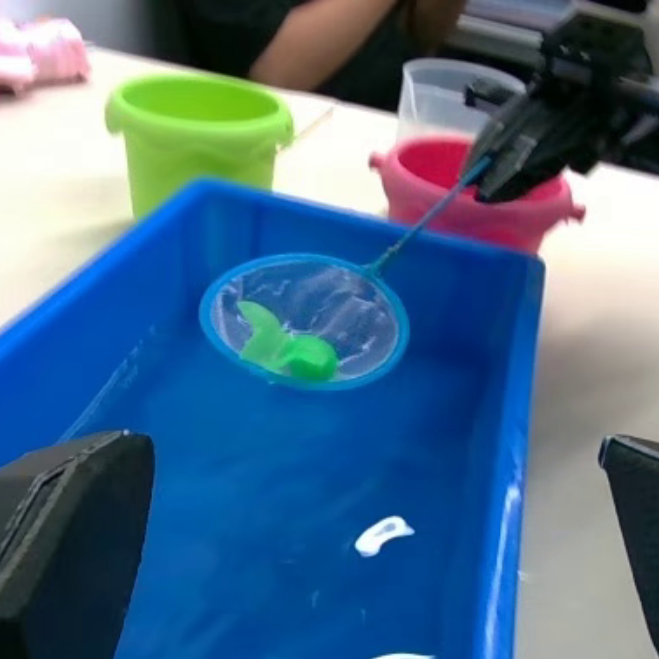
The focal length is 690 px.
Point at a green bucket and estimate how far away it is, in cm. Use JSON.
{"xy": [189, 126], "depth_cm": 42.8}
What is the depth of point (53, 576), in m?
0.063
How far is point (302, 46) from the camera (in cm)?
91.1
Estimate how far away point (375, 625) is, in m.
0.253
